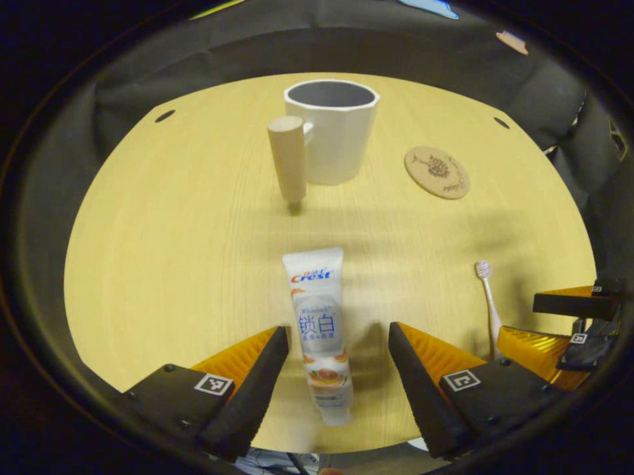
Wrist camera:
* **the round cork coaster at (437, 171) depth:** 219 millimeters
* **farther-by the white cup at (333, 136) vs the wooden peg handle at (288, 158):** 23 millimeters
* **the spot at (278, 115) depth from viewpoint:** 283 millimeters
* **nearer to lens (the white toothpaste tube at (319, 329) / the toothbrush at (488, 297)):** The white toothpaste tube
